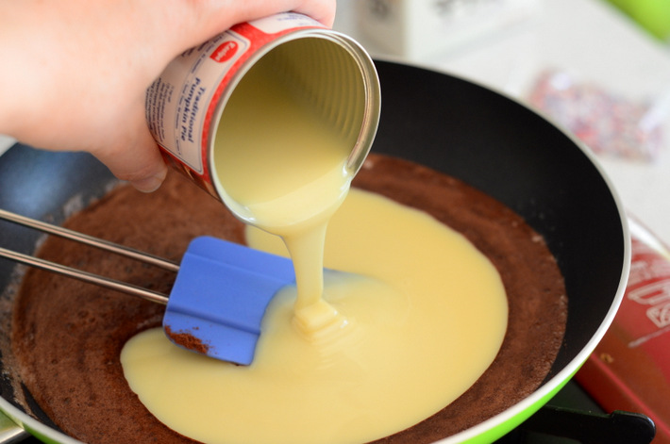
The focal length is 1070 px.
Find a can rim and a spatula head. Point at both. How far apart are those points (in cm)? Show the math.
Can rim: at (366, 84), depth ≈ 44.5 cm
Spatula head: at (223, 298), depth ≈ 49.9 cm
Difference in the image plane ≈ 11.4 cm
Depth difference = 49.9 - 44.5 = 5.4 cm
Total distance = √(difference in the image plane² + depth difference²) = √(11.4² + 5.4²) = 12.6 cm
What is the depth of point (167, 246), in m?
0.562
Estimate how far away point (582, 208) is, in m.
0.534
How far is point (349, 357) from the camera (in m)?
0.493
